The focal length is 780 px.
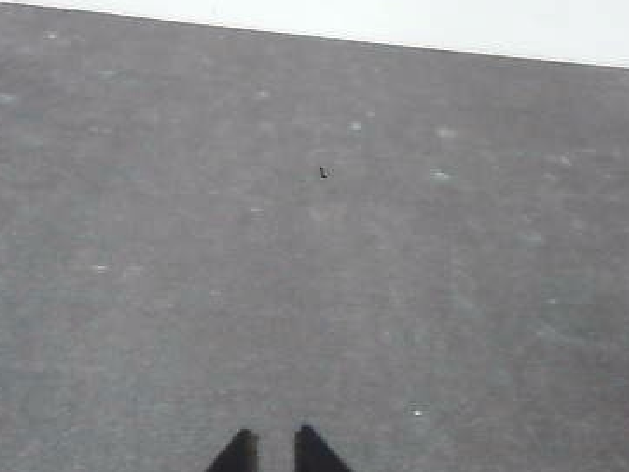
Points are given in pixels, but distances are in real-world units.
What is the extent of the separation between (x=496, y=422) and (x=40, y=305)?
19.8cm

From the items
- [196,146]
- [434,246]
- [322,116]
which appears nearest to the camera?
[434,246]

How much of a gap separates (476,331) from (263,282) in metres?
0.101

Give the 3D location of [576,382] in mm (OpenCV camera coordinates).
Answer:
(112, 63, 340)

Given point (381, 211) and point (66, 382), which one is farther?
point (381, 211)

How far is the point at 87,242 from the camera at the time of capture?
384mm

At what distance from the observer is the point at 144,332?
12.98 inches

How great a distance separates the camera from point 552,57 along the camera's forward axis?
74.8 centimetres

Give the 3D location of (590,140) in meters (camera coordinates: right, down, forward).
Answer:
(0.200, -0.069, 0.586)

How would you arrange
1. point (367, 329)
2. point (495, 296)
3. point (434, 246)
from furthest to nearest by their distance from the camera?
point (434, 246) > point (495, 296) > point (367, 329)

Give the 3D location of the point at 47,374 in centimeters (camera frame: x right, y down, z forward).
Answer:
(-10.4, 5.4, 30.0)

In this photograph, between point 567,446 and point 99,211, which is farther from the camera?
point 99,211

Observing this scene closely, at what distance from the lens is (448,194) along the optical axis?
481 mm

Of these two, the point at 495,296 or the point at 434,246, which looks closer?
the point at 495,296

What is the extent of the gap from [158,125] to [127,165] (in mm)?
63

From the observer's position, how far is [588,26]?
73.4 cm

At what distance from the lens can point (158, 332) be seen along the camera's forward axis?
331 mm

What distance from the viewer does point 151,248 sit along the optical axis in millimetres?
387

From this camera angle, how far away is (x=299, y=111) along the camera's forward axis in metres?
0.568

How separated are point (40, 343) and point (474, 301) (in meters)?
0.202

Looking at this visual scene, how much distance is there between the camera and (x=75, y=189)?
16.86 inches

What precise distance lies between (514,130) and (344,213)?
20.1 centimetres

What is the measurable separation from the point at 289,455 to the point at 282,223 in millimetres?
169
